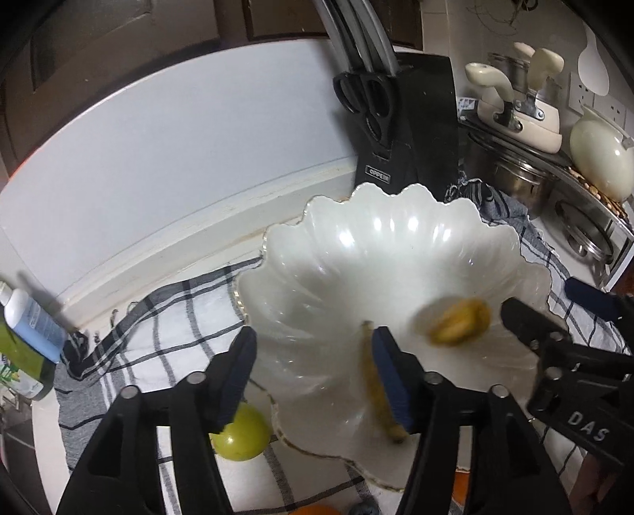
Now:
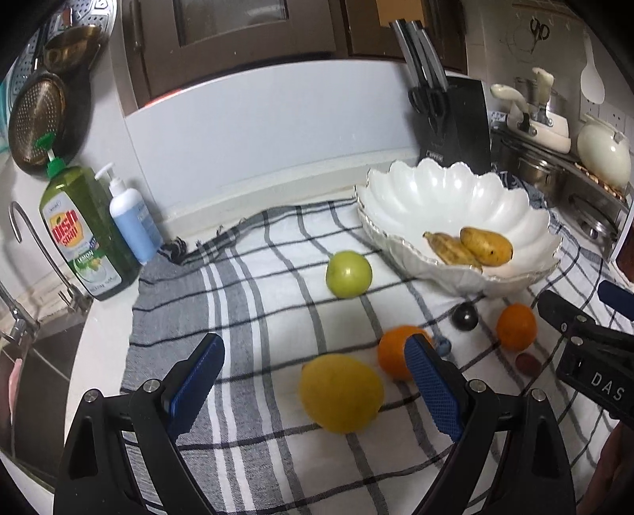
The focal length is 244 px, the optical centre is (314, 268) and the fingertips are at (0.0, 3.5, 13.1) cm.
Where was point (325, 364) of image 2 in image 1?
out of view
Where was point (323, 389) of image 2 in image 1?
out of view
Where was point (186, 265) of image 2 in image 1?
[84, 378]
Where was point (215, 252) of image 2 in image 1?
[106, 361]
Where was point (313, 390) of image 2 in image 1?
out of view
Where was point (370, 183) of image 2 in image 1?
[270, 246]
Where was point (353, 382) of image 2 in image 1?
out of view
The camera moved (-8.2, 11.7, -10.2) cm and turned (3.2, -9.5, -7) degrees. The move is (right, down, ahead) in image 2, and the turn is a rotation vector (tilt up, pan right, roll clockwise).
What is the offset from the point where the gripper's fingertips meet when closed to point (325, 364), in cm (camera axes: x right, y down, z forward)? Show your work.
Same point in image 1: out of view, so can't triangulate
Depth ~ 15.8 cm
Right of the camera ~ 0.7 cm
Down from the camera ~ 6.5 cm
Offset = (right, down, depth) - fingertips = (0.7, 6.5, 15.8) - (0.0, 3.5, 13.1) = (0.7, 3.0, 2.7) cm
Would the fingertips close on that exact spot? no
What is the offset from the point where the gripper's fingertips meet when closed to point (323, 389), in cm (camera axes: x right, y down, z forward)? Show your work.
Same point in image 1: out of view, so can't triangulate
Depth ~ 14.2 cm
Right of the camera ~ 0.6 cm
Down from the camera ~ 7.7 cm
Offset = (right, down, depth) - fingertips = (0.6, 7.7, 14.2) - (0.0, 3.5, 13.1) = (0.6, 4.2, 1.1) cm
Would the fingertips close on that exact spot? no
